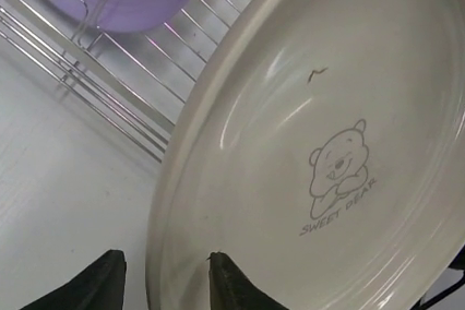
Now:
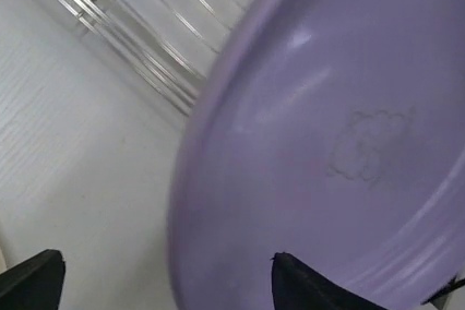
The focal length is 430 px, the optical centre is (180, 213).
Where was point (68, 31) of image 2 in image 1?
[48, 94]
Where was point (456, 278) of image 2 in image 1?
[421, 301]
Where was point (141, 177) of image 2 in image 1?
[127, 228]
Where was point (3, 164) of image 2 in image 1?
out of view
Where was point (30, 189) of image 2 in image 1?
[19, 247]
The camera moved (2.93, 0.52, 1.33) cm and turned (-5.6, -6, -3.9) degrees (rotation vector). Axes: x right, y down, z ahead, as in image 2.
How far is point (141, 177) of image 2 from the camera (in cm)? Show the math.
In image 1: (127, 228)
Lens distortion: small
Corrected for the turn = (127, 228) rotated by (5.6, 6, 3.9) degrees = (173, 184)
Shift in x = 173 − 141 = 32 px
Pixels from centre = 173 − 180 = -7 px
Depth = (focal length × move right − pixels from centre × move ahead) ÷ shift = (430 × 2.93 − (-7) × 1.33) ÷ 32 = (1259.9 − (-9.31)) ÷ 32 = 1269.21 ÷ 32 = 39.7 cm
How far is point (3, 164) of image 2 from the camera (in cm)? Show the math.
In image 1: out of view, so can't triangulate
Estimated depth ≈ 36.2 cm
